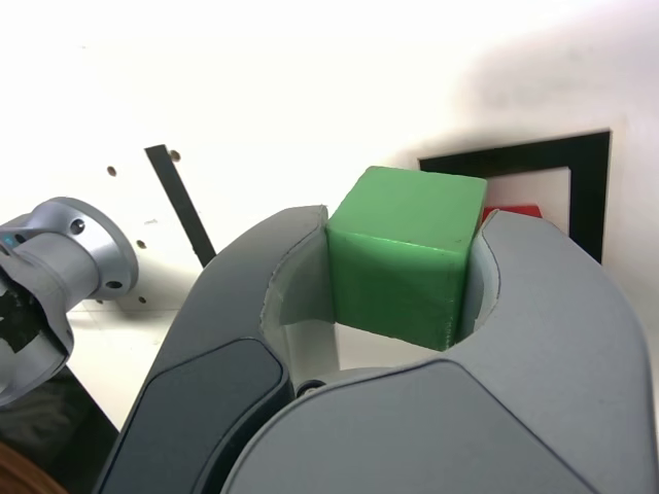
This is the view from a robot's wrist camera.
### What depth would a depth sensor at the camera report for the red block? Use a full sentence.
The camera sees the red block at a depth of 23.2 cm.

